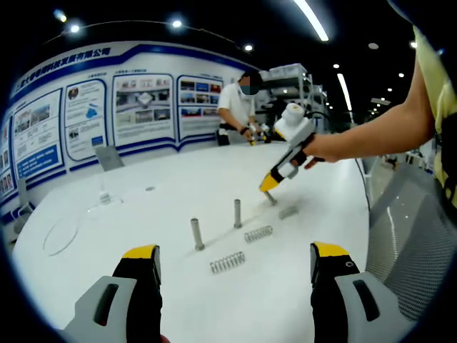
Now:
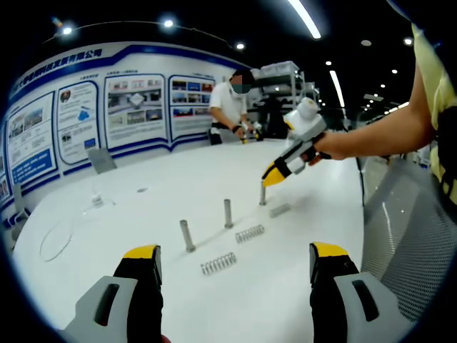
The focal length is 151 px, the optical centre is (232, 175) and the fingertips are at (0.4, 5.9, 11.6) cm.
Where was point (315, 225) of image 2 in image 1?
[321, 227]
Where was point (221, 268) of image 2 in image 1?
[229, 267]
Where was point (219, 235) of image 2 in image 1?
[228, 234]
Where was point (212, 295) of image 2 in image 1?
[220, 293]
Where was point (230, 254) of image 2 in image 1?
[240, 253]
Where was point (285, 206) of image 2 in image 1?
[294, 208]
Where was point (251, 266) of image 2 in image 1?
[259, 266]
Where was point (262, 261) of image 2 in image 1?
[270, 261]
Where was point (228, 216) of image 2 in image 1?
[238, 216]
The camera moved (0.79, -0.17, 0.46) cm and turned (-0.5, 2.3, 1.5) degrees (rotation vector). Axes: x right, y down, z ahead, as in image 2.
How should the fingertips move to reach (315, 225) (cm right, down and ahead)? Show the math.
Match in image 1: (321, 227)
Lens distortion: too large to triangulate
Depth: about 25.4 cm
Right of the camera: about 16.2 cm
Down from the camera: about 9.8 cm
Offset = (right, down, depth) - fingertips = (16.2, 9.8, 25.4) - (0.4, 5.9, 11.6) = (15.8, 3.9, 13.8) cm
Between the fingers? no
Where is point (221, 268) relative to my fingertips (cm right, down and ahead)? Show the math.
Match in image 1: (229, 267)
Lens distortion: too large to triangulate
Depth: about 18.4 cm
Right of the camera: about -1.6 cm
Down from the camera: about 13.1 cm
Offset = (right, down, depth) - fingertips = (-1.6, 13.1, 18.4) - (0.4, 5.9, 11.6) = (-2.0, 7.2, 6.8) cm
Between the fingers? no
